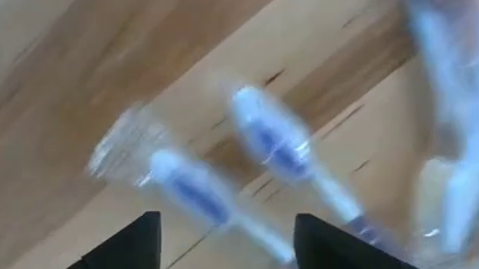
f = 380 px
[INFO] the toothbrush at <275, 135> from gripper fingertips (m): 0.03
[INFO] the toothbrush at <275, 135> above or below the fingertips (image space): above
